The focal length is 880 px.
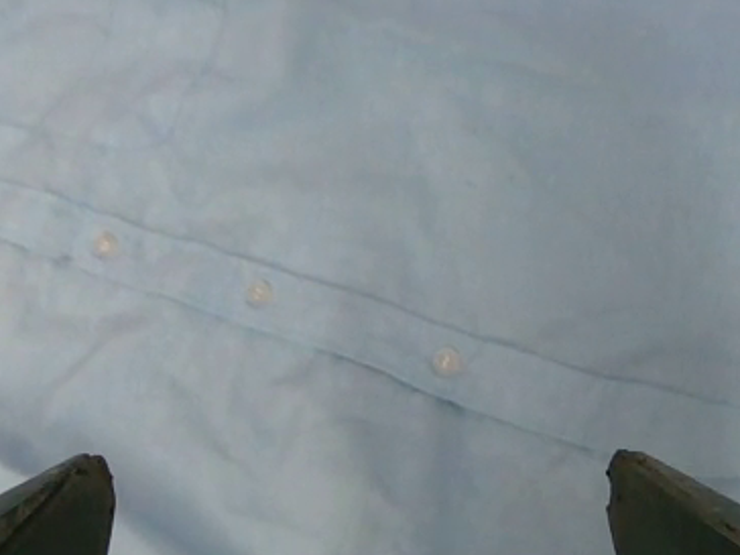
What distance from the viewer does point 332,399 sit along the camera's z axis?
369mm

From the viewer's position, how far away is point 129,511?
1.231 ft

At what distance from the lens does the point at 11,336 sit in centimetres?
41.7

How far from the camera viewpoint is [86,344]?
16.02 inches

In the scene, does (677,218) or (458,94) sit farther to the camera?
(458,94)

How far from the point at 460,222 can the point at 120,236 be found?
0.529 feet

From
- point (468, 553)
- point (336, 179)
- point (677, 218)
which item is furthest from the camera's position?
point (336, 179)

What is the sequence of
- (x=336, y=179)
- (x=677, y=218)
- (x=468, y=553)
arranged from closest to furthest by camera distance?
(x=468, y=553)
(x=677, y=218)
(x=336, y=179)

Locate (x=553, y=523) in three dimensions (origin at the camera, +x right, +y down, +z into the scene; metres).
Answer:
(0.071, 0.095, 0.332)

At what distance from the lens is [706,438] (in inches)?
13.05

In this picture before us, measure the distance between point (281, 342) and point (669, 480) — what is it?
0.273m

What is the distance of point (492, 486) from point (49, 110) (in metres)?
0.294

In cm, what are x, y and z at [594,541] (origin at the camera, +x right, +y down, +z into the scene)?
(8.5, 10.1, 32.7)

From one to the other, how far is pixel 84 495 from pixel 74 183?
331 mm

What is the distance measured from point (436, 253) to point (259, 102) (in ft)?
0.385

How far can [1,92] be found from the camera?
0.469m

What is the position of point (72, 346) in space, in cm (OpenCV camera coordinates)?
(-13.9, 3.3, 40.8)

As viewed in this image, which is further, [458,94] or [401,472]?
[458,94]

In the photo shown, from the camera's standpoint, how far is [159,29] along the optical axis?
455mm

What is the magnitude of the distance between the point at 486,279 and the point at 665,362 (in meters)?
0.080

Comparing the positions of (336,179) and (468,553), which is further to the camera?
(336,179)

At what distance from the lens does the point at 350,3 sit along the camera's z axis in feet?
1.426

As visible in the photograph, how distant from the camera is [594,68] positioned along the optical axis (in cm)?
39.3
